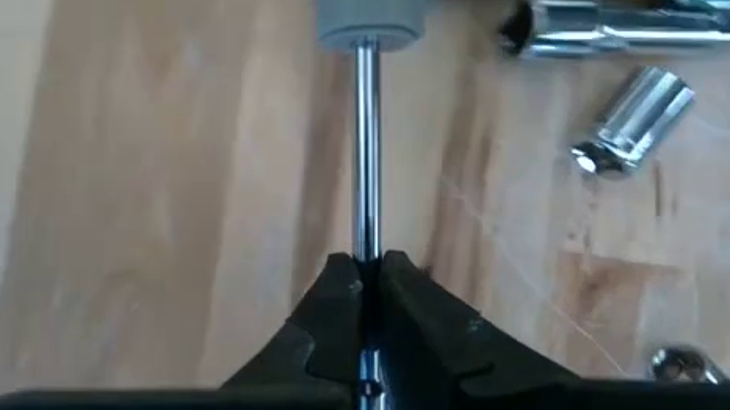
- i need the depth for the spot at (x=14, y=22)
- around 9.8 cm
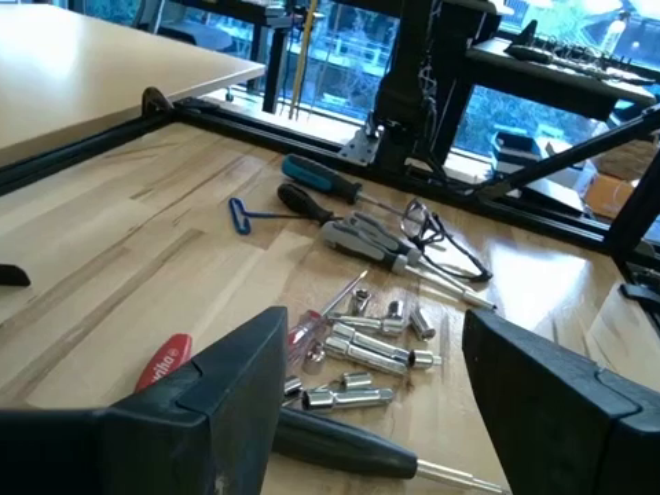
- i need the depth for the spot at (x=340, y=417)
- around 32.2 cm
